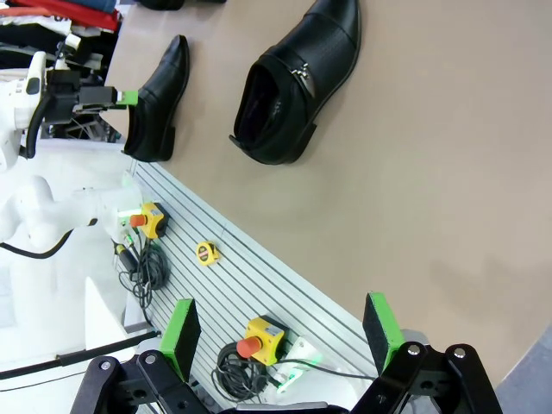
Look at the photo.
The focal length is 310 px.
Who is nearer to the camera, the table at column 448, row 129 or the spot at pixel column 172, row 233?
the table at column 448, row 129
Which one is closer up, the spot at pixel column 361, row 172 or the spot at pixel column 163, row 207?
the spot at pixel column 361, row 172
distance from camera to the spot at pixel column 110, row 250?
around 2.143m
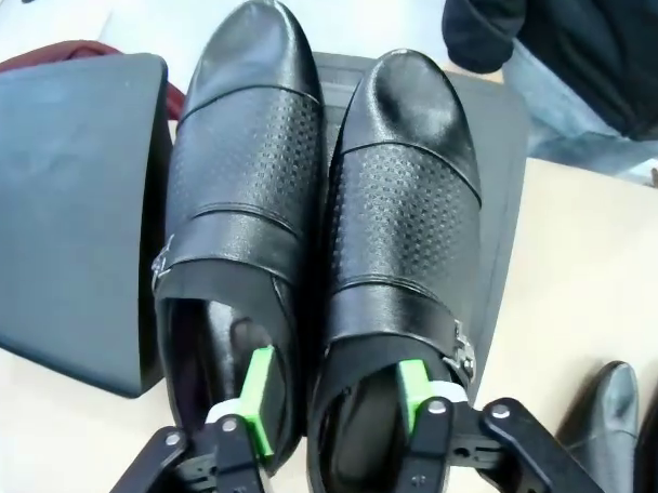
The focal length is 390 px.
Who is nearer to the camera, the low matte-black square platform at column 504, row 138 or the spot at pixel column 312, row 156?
the spot at pixel column 312, row 156
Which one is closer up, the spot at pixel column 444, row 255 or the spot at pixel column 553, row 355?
the spot at pixel column 444, row 255
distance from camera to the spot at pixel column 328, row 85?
around 0.227m
